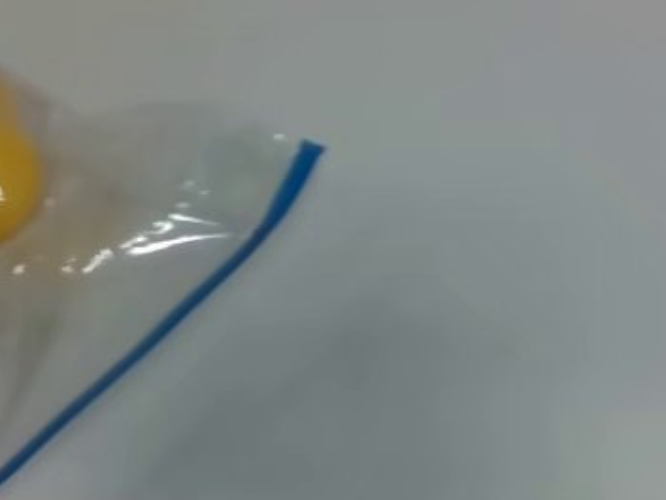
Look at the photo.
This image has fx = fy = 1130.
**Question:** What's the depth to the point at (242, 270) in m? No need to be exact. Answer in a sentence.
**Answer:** I'd estimate 0.52 m.

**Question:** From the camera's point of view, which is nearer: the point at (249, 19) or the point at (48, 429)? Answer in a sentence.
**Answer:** The point at (48, 429) is nearer.

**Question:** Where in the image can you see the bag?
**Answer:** (95, 295)

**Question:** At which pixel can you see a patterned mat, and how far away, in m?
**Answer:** No patterned mat in view, so I can't say.

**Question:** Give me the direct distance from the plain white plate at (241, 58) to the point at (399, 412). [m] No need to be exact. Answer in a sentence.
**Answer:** I don't see any plain white plate in this image.

